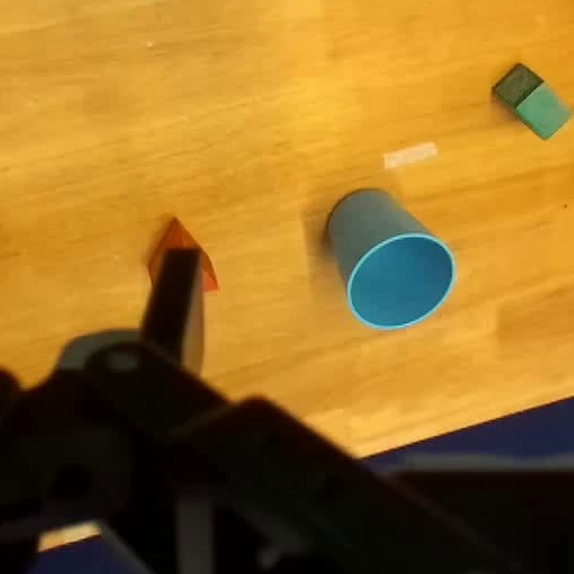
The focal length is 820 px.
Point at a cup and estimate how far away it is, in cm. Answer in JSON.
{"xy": [373, 228], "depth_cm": 58.0}
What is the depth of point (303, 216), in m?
0.636
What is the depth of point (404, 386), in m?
0.748
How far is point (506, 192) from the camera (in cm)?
66.7
